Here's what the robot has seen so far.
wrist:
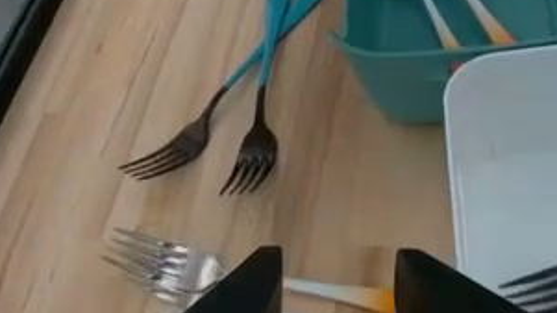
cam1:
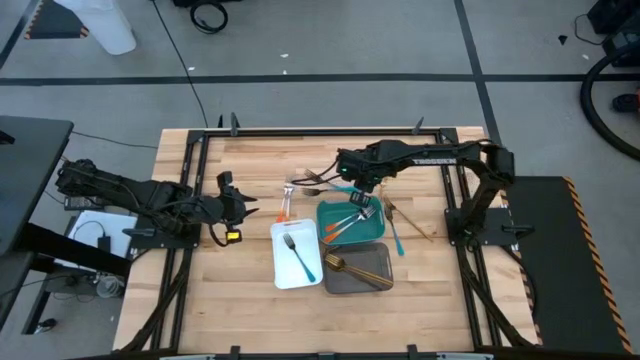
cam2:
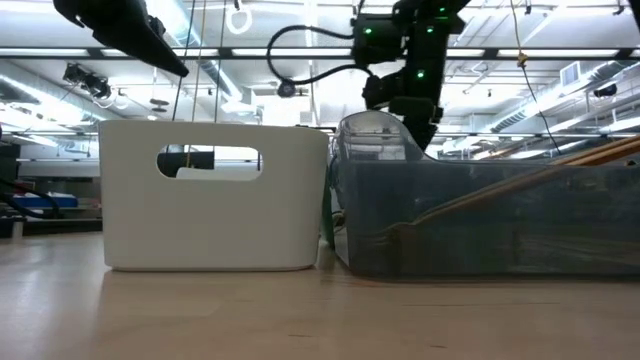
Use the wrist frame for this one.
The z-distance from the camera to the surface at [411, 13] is 41 centimetres.
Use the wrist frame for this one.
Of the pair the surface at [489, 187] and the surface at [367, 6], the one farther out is the surface at [367, 6].
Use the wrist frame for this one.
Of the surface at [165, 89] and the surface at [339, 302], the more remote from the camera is the surface at [165, 89].
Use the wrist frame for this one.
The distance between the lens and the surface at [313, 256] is 34 centimetres.
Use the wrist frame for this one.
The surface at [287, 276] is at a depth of 34 centimetres.
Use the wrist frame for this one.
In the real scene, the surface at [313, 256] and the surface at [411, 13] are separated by 18 centimetres, point to point.
